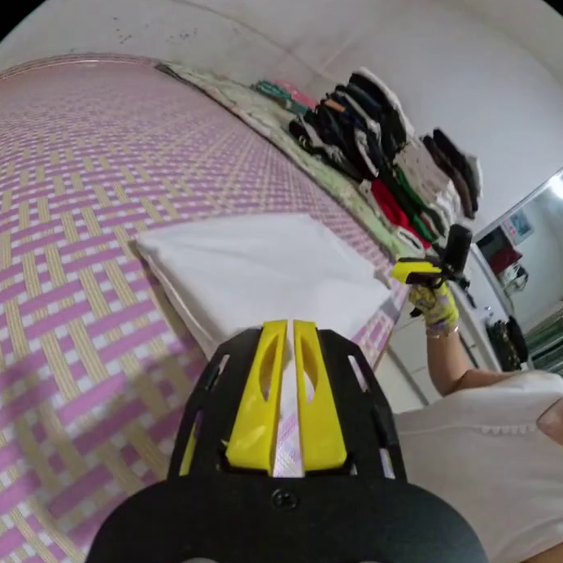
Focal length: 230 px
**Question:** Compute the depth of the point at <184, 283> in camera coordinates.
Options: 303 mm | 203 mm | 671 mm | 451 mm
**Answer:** 203 mm

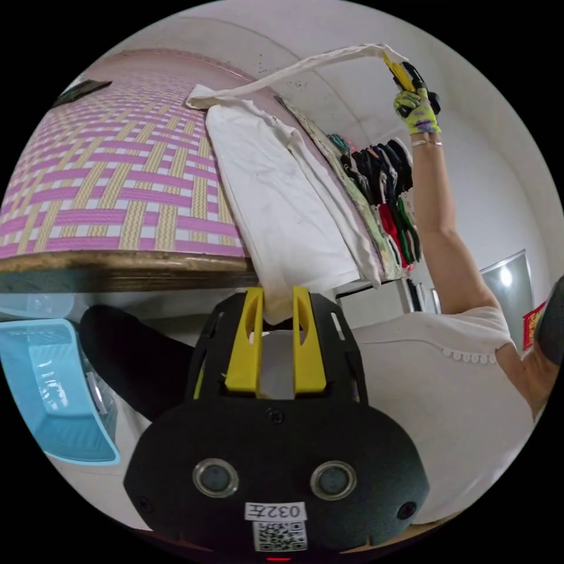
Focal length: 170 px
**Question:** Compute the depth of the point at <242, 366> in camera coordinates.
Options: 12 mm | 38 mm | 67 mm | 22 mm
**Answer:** 67 mm

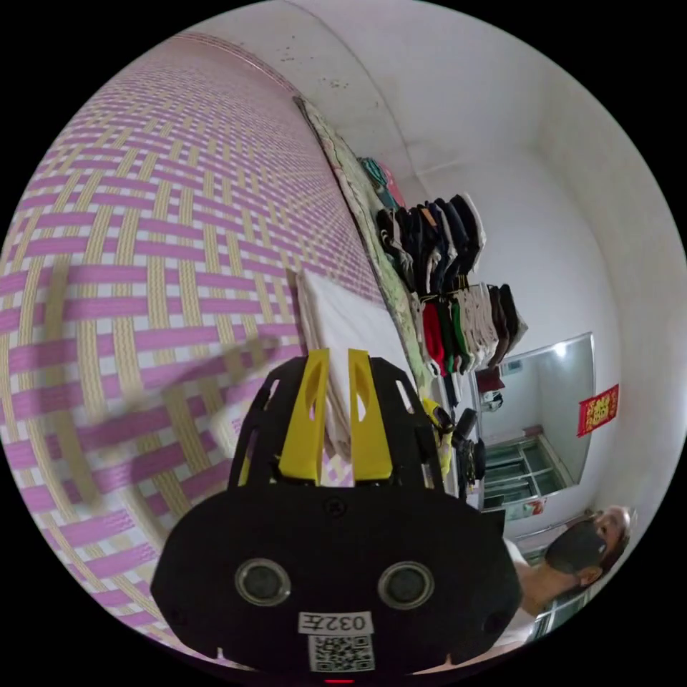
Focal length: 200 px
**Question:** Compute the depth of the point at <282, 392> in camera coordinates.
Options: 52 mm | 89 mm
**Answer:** 89 mm

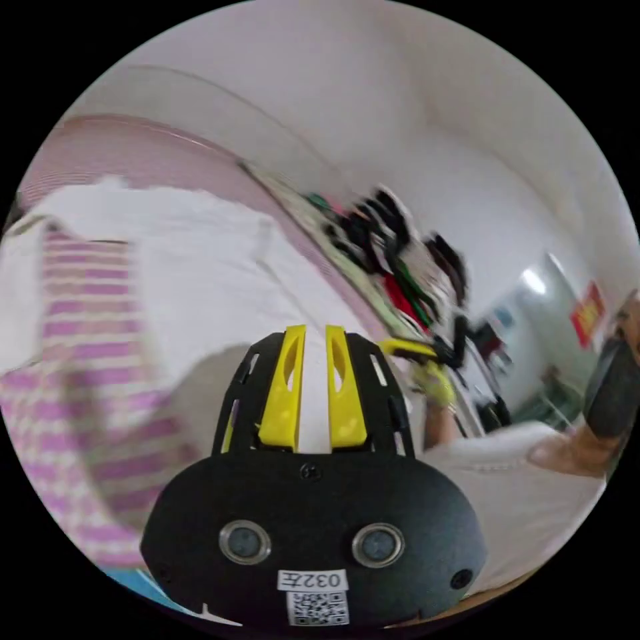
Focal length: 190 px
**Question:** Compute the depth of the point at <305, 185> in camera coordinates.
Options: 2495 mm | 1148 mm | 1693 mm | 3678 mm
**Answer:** 1693 mm

